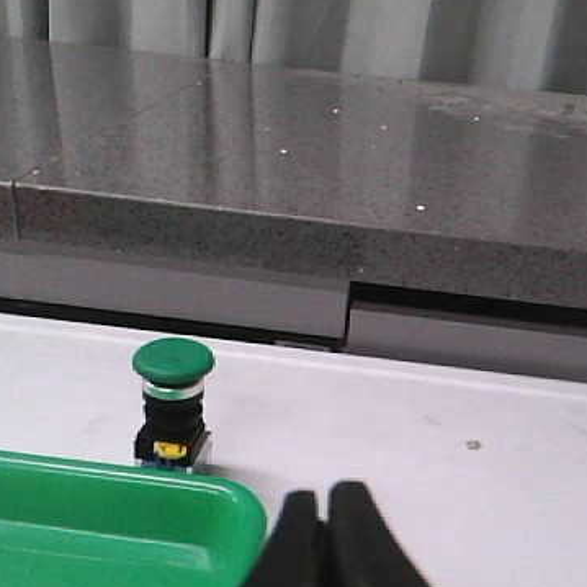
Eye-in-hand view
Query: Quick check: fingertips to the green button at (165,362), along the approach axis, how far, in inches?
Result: 9.8 in
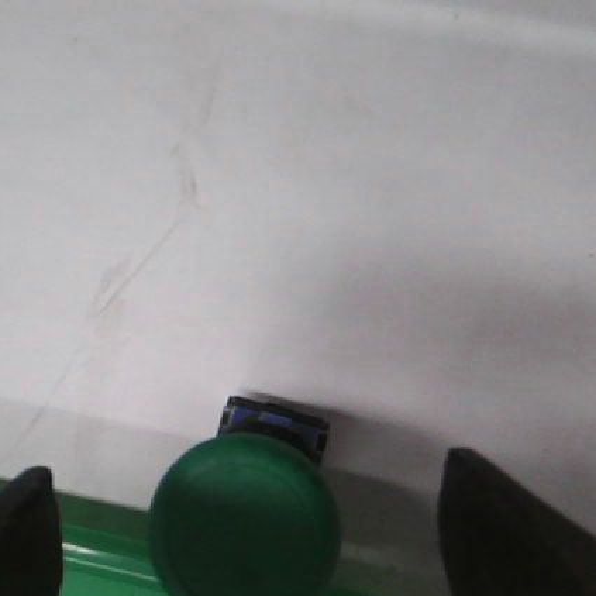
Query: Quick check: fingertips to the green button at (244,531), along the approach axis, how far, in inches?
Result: 0.7 in
